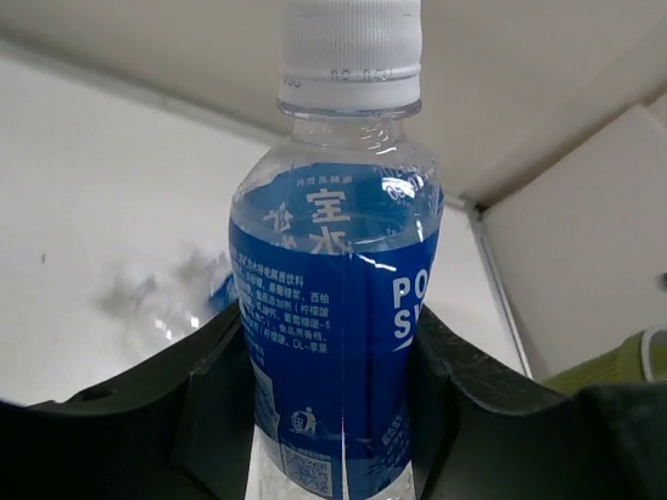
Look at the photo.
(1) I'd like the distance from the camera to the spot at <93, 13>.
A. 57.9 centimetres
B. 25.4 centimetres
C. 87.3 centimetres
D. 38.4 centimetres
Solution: A. 57.9 centimetres
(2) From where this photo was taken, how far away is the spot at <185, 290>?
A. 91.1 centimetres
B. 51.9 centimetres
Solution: B. 51.9 centimetres
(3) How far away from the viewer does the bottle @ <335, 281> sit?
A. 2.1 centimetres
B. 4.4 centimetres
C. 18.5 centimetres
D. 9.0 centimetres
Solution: D. 9.0 centimetres
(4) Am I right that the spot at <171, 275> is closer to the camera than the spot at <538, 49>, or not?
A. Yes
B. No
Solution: A. Yes
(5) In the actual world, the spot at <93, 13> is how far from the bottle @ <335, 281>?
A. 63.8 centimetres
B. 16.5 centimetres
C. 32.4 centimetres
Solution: A. 63.8 centimetres
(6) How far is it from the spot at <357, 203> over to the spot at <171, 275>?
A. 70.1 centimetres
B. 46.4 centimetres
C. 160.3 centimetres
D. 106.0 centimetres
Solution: B. 46.4 centimetres
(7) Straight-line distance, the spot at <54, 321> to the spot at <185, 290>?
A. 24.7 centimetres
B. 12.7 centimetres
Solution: B. 12.7 centimetres
